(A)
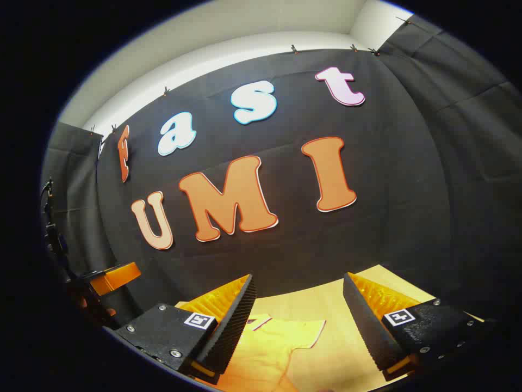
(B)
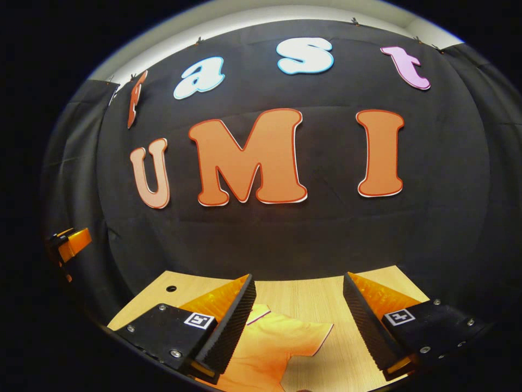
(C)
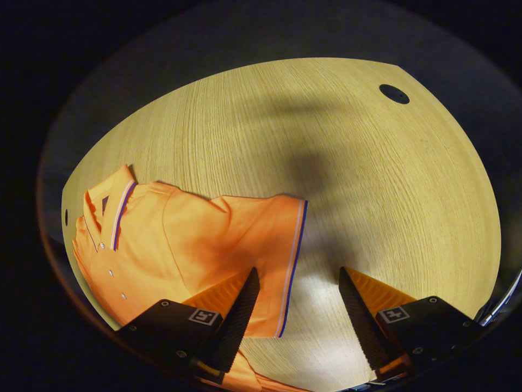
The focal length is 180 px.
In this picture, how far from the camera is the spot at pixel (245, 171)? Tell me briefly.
15.5 cm from the camera.
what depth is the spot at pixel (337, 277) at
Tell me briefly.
Approximately 12.2 cm.
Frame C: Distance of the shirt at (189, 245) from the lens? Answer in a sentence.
The shirt at (189, 245) sits about 14.8 cm away.
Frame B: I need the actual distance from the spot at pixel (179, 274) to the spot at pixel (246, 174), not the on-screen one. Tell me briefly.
Estimated: 66.0 cm.
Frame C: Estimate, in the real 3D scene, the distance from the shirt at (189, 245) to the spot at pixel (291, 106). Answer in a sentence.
It's about 19.0 cm.
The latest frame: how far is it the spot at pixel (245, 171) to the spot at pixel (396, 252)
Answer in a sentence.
That's roughly 16.2 cm.
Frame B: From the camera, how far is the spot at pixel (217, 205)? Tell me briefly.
Estimated at 55.6 cm.
